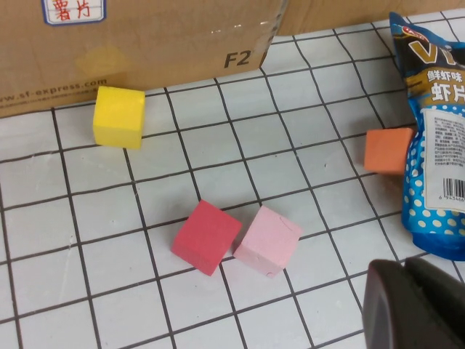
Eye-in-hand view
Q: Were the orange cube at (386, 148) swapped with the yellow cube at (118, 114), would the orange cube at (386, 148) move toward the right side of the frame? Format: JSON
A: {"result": "no"}
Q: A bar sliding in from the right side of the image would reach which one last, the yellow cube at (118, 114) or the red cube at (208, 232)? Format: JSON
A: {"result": "the yellow cube"}
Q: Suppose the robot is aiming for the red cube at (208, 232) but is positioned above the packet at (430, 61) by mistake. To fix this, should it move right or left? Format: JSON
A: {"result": "left"}
